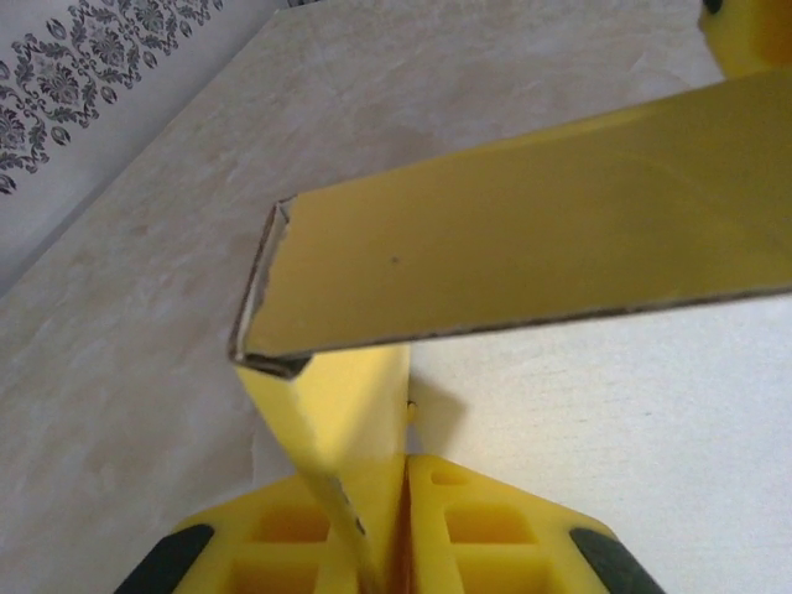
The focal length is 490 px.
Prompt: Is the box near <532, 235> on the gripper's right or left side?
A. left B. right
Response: B.

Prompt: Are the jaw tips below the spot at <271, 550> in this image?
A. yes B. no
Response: B.

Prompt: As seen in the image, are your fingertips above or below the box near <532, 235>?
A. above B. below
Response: B.

